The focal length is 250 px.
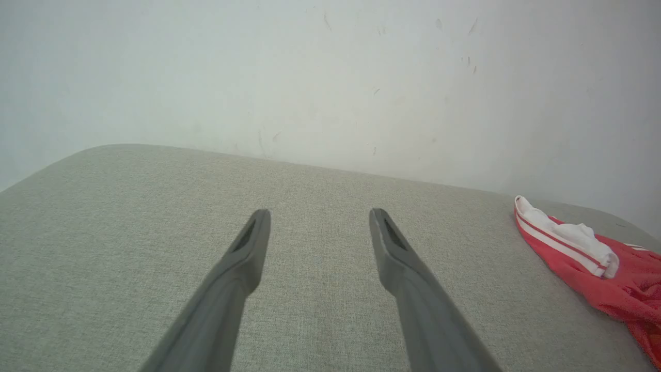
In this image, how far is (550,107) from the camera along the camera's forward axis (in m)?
0.522

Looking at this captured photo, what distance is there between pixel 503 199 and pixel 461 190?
0.248 feet

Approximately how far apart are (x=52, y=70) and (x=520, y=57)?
94.9 cm

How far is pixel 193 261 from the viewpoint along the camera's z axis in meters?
0.229

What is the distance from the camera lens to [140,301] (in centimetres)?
19.4

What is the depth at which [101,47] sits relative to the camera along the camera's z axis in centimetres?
48.1

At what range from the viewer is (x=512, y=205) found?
42.1 centimetres

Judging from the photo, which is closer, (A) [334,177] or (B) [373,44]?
(A) [334,177]

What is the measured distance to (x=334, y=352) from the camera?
0.602 feet

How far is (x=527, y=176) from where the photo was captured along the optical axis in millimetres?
614

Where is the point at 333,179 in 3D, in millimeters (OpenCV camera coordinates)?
(8, -1, 405)

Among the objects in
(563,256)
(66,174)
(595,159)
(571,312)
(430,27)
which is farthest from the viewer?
(595,159)

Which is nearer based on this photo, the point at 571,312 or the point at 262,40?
the point at 571,312

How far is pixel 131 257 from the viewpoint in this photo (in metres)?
0.225

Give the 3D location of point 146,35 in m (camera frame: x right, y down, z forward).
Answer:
(-0.347, -0.276, 0.471)

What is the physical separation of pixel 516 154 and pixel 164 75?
0.789 m

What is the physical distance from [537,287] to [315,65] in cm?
47.8

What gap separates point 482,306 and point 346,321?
0.130 meters

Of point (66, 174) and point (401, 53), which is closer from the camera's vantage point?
point (66, 174)

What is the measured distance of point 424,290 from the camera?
2.62 inches

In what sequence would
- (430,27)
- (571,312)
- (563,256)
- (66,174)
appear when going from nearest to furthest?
(571,312) < (563,256) < (66,174) < (430,27)

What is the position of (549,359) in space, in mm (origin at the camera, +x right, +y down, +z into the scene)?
(182, 147, 197)

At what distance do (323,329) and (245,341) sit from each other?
5.7 cm
